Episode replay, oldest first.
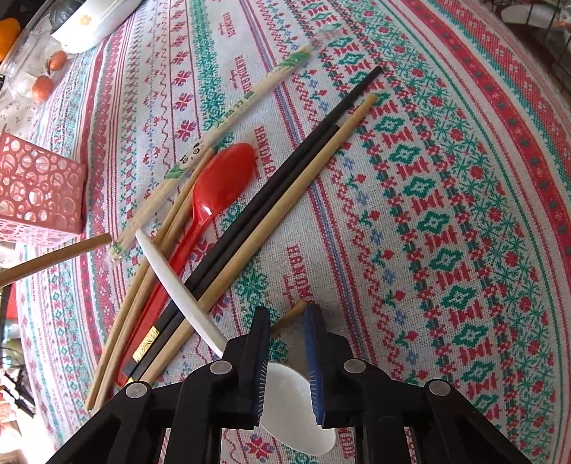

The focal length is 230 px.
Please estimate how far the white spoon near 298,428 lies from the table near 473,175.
146 millimetres
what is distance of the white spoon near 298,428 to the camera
100 millimetres
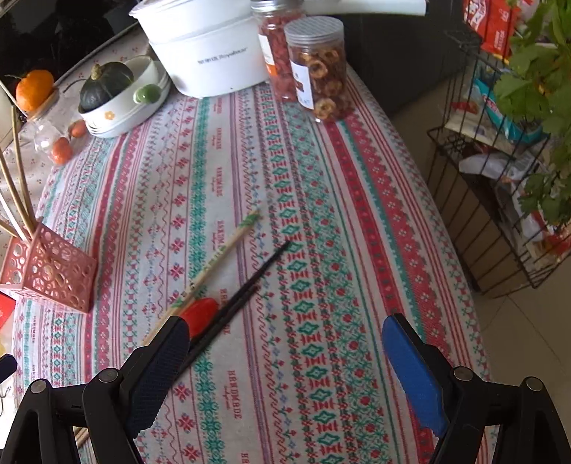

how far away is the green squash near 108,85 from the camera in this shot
314 millimetres
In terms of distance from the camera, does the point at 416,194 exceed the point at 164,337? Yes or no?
yes
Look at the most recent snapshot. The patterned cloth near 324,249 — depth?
233 millimetres
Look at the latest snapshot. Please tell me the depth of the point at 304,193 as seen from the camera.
265 millimetres
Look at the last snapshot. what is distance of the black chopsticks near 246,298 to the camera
225 millimetres
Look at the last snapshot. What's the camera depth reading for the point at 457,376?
64 millimetres
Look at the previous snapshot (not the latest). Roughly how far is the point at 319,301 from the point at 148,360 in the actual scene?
115 millimetres
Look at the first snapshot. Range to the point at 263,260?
133 millimetres
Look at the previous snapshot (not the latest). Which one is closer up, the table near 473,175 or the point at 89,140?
the table near 473,175
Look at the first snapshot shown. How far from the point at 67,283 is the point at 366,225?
256 millimetres
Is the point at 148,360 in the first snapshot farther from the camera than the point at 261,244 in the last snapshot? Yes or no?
no
